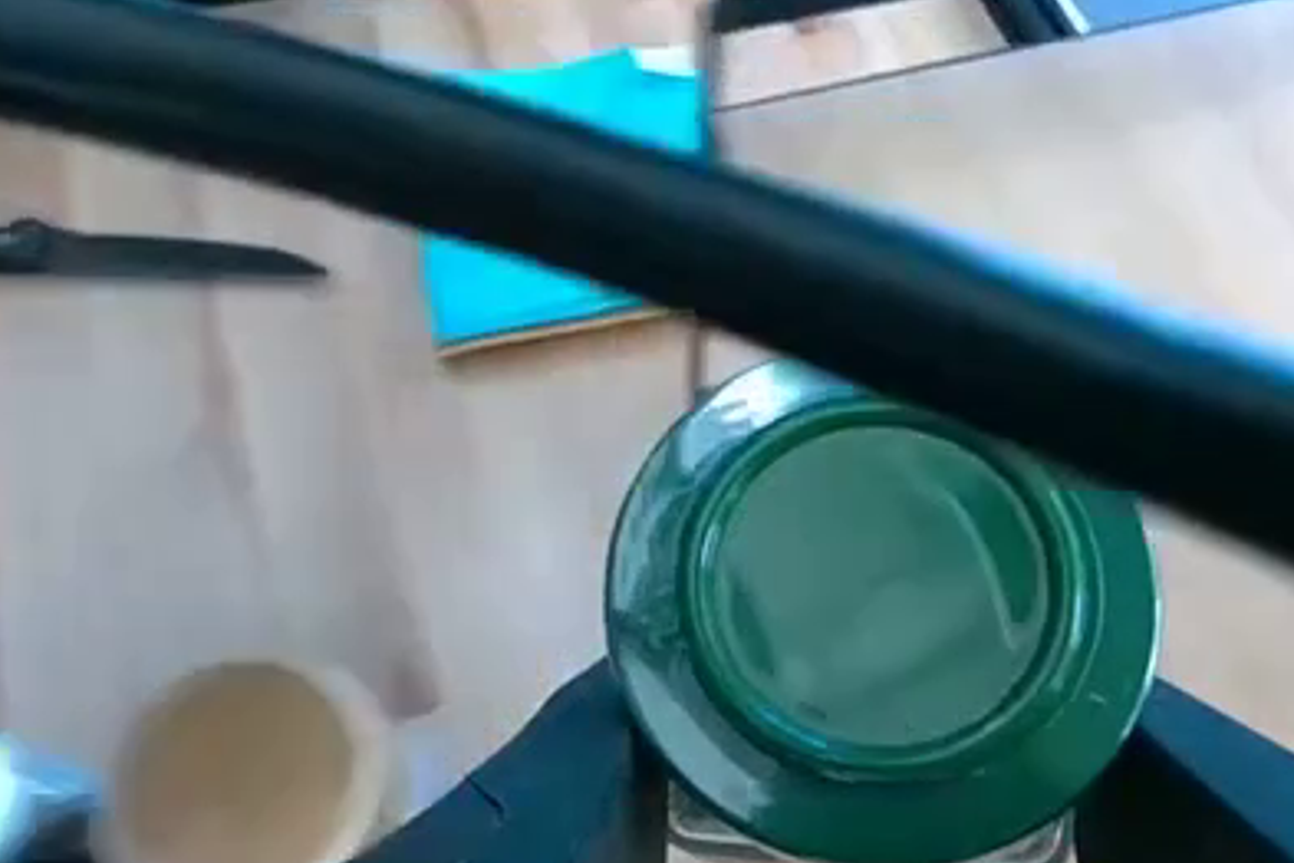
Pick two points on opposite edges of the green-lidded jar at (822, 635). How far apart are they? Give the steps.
Real size: about 4.2 cm
Endpoints: (609, 554), (1117, 747)
Size in pixels = sqrt((1117 - 609)^2 + (747 - 554)^2) = 543 px
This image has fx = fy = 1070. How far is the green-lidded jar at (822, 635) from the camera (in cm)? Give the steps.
Distance from the camera = focal length * real size / size in pixels = 1070 * 4.2 / 543 = 8.3 cm
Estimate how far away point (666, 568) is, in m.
0.085
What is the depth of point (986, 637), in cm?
8.0
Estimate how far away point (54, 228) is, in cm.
40.8
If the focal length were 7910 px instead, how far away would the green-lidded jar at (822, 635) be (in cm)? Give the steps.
Distance from the camera = focal length * real size / size in pixels = 7910 * 4.2 / 543 = 61.2 cm
